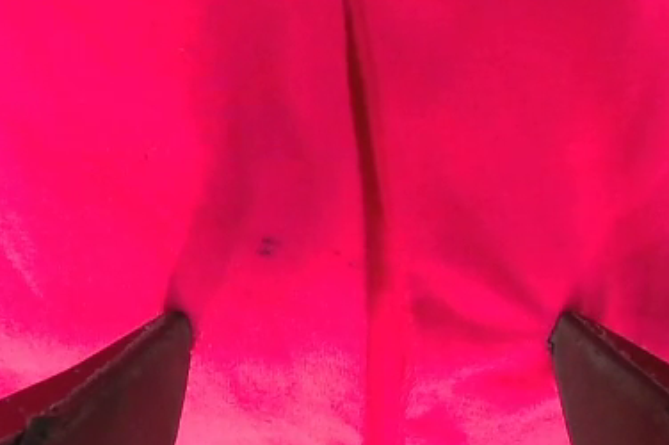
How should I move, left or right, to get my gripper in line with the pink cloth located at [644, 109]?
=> Right
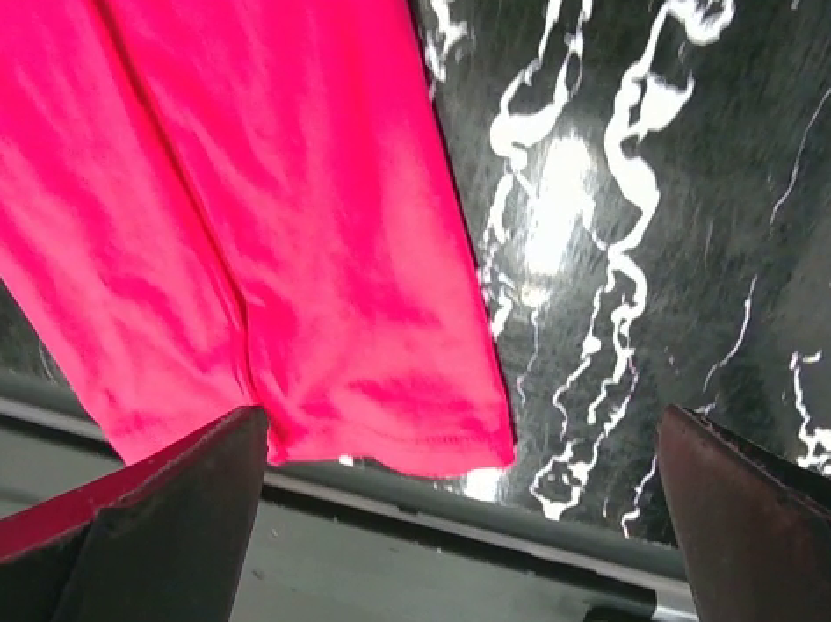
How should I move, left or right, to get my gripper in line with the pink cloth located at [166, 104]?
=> Left
